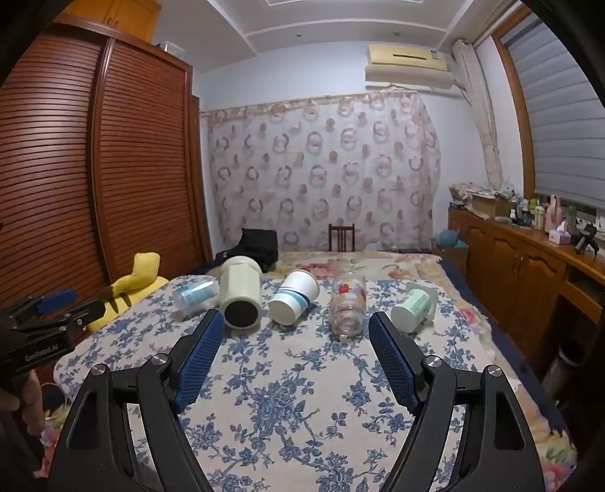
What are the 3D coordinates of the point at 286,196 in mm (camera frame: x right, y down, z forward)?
(-96, -513, 2169)

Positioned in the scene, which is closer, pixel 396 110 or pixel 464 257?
pixel 464 257

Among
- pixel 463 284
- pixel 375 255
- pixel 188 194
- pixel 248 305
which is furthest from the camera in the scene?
pixel 375 255

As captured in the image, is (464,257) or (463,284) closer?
(463,284)

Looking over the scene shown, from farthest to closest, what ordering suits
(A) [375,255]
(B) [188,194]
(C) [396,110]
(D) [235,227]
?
(D) [235,227], (C) [396,110], (A) [375,255], (B) [188,194]

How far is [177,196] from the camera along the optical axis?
3.980 feet

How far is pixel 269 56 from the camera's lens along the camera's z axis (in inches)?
71.40

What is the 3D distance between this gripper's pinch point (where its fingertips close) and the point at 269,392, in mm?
168

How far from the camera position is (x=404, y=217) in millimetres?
1969

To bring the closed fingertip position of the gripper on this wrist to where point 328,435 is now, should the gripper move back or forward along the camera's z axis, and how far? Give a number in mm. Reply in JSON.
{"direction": "forward", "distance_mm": 43}

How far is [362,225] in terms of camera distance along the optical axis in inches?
82.81

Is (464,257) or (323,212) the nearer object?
(464,257)

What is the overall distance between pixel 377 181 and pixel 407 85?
3.446ft

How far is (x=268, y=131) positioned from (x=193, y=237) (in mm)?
1302

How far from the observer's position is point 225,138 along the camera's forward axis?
82.87 inches

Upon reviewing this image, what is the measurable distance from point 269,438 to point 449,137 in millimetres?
2443

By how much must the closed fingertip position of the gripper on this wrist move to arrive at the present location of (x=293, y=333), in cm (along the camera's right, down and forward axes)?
(-0.6, 9.1, 21.8)

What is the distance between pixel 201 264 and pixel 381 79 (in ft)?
7.05

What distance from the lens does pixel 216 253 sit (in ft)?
8.13

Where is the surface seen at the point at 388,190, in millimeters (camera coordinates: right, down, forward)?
(834, -550, 1951)

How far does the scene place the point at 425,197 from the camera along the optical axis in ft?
6.12

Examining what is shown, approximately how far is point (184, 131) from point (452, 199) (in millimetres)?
2316

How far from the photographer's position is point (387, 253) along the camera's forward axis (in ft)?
4.74

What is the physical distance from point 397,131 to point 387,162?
1.052 ft

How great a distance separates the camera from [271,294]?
478 mm

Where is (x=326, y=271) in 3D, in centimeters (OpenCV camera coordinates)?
(16.5, 11.2, 127.7)

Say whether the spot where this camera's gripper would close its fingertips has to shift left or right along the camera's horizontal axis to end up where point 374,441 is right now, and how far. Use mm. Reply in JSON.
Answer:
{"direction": "right", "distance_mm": 73}
